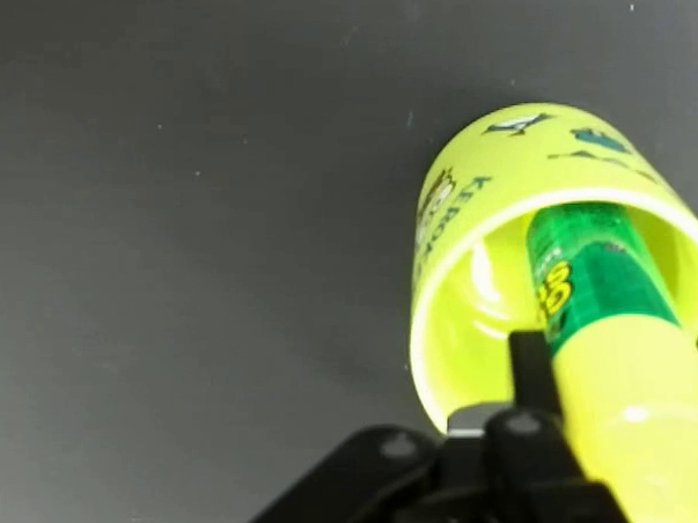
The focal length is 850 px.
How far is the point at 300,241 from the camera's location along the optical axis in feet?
1.020

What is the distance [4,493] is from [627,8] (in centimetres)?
30.5

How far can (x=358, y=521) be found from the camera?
103mm

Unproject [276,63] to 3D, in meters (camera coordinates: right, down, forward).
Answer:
(-0.023, -0.065, 0.286)

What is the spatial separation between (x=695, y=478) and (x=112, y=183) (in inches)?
9.07

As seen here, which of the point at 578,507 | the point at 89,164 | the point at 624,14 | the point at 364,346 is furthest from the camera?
the point at 364,346

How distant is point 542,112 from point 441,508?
181 millimetres

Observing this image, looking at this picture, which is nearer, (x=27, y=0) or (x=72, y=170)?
(x=27, y=0)

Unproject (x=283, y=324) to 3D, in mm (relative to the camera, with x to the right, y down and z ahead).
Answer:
(-24, 24, 325)

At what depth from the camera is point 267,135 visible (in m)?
0.296

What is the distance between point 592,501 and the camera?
0.316 ft

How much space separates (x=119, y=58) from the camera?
29.0 centimetres

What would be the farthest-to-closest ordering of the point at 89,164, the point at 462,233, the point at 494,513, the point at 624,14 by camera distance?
the point at 89,164 → the point at 624,14 → the point at 462,233 → the point at 494,513

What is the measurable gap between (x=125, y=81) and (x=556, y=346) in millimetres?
187

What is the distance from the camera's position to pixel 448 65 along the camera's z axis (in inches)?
11.06

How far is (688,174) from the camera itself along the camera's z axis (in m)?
0.288

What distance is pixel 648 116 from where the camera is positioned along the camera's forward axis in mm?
281

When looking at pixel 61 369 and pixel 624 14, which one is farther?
pixel 61 369

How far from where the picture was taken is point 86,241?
0.318 meters

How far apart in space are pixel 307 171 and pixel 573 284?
139 millimetres

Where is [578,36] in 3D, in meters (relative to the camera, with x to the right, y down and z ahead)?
(0.075, -0.074, 0.273)

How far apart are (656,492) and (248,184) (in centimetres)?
20.1
